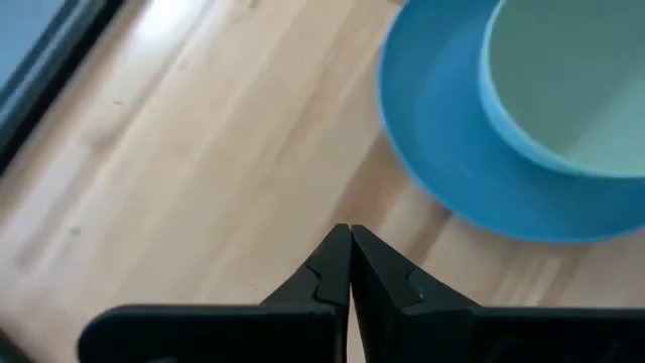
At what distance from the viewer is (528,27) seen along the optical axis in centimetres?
21.4

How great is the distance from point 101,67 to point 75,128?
71mm

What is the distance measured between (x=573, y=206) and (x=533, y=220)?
0.031 meters

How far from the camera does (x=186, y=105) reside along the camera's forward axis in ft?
1.059

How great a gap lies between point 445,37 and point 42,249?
434mm

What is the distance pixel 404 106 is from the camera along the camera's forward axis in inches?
10.90

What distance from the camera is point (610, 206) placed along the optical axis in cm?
24.1

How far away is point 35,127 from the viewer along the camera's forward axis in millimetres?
346

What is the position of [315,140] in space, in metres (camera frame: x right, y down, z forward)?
(-0.008, -0.040, 0.297)

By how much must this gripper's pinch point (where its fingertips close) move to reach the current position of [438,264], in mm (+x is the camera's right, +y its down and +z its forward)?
(82, 46, 154)

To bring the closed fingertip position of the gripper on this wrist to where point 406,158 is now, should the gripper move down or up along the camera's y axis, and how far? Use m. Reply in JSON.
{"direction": "up", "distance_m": 0.040}

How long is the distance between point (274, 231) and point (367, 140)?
115 mm

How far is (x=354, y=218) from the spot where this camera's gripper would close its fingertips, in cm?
17.2

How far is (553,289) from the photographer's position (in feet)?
0.813

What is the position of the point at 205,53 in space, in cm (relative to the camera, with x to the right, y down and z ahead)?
(-12.2, -13.3, 33.0)

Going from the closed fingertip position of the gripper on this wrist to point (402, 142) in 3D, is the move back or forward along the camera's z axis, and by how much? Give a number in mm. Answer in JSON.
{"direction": "forward", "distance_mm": 159}

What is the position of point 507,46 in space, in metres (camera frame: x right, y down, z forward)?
(0.119, -0.090, 0.210)

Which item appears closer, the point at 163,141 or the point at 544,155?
the point at 544,155

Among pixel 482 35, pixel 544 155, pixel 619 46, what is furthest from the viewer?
pixel 482 35

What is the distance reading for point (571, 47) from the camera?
22.0 cm

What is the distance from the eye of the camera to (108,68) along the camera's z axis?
34.5cm

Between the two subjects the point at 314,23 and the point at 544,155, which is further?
the point at 314,23

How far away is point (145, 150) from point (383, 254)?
31.2 cm

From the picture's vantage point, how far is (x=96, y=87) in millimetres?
343

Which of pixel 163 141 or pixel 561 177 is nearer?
pixel 561 177

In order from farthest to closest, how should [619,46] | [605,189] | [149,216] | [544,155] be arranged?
[149,216], [605,189], [619,46], [544,155]

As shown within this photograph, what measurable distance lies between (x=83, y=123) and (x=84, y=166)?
0.155 ft
